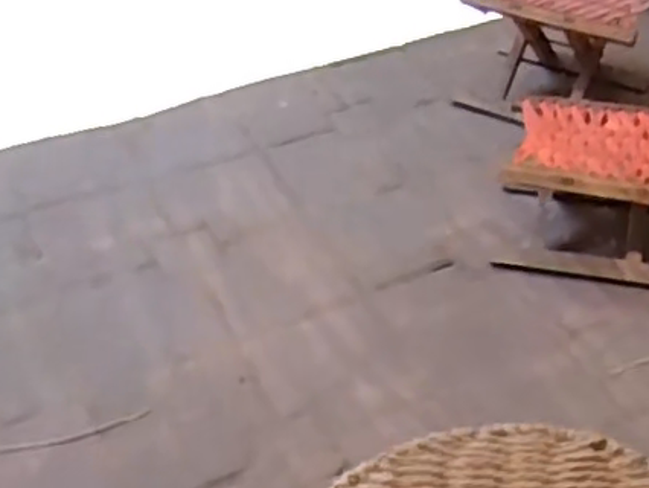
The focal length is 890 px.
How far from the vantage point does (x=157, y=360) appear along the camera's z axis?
4.081 ft

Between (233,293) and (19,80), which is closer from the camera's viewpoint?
(233,293)

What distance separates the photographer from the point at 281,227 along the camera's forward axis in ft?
4.743

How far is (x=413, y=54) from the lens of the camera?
1.896m

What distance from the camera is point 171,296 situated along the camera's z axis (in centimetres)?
132.7

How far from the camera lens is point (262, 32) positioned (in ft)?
6.651

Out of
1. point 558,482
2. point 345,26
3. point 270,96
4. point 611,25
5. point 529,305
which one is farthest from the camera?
point 345,26

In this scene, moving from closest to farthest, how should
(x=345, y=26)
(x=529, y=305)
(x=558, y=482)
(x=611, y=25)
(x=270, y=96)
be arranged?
1. (x=558, y=482)
2. (x=529, y=305)
3. (x=611, y=25)
4. (x=270, y=96)
5. (x=345, y=26)

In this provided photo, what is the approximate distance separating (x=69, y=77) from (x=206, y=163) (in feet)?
1.699

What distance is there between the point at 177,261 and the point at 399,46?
2.597 feet

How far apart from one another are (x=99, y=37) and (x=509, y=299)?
4.037 feet

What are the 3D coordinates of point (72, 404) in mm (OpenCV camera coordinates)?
(-329, 209, 1184)

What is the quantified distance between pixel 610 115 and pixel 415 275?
15.81 inches

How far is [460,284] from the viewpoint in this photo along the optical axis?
1346 millimetres

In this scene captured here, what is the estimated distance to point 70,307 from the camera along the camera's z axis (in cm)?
131.1

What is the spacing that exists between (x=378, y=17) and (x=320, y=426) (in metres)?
1.176

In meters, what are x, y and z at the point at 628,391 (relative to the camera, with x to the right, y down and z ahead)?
(0.416, 0.201, 1.205)

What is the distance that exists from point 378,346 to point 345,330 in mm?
57

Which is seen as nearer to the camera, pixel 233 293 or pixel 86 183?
pixel 233 293

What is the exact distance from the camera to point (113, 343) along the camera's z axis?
1.266 meters

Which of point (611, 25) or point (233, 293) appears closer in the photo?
point (233, 293)

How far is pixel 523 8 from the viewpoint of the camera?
5.091 feet

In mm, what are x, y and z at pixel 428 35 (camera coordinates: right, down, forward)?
(232, -462, 1939)
